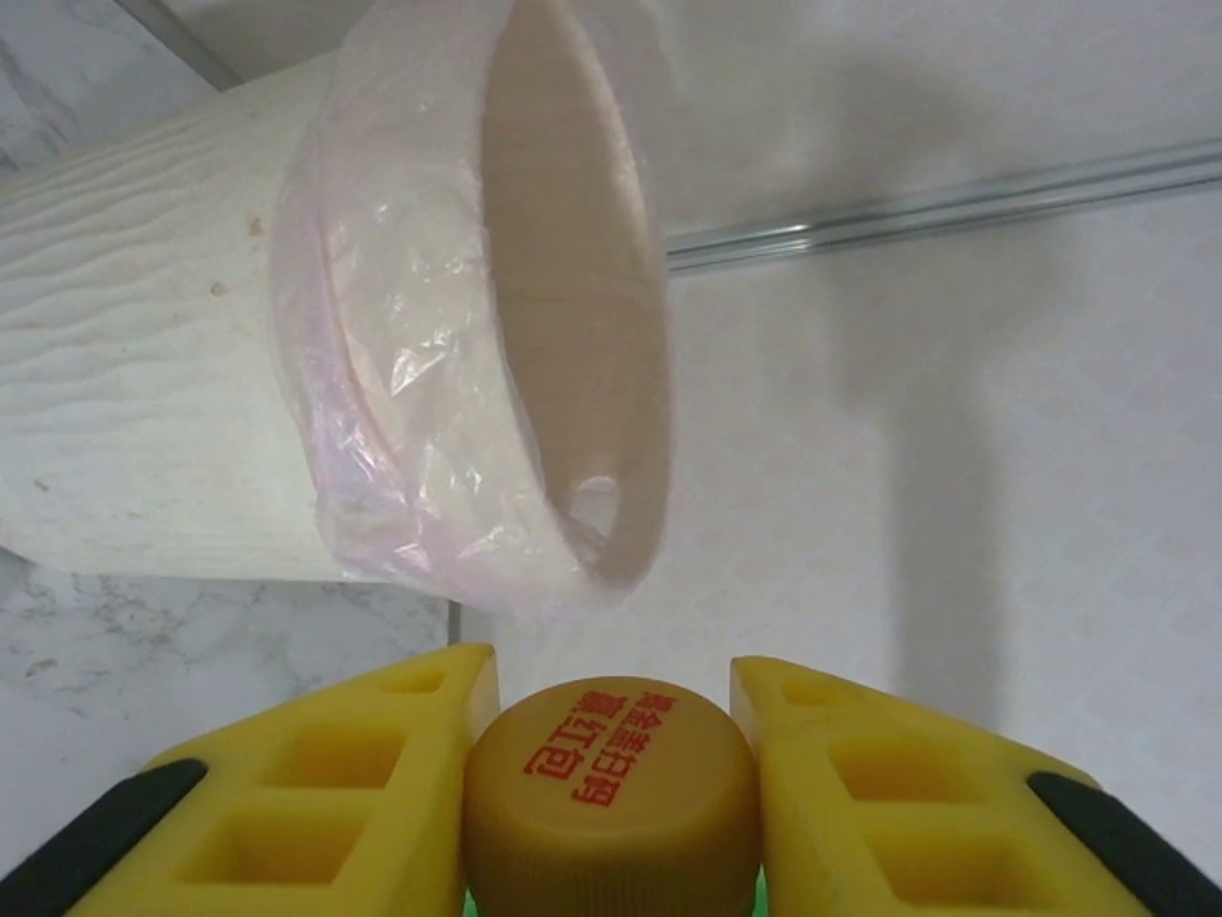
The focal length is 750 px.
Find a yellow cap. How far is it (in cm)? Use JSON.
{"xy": [613, 791], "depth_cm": 6.9}
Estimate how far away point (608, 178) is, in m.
0.43
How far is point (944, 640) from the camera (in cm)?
68.3
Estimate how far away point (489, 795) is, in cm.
6.0
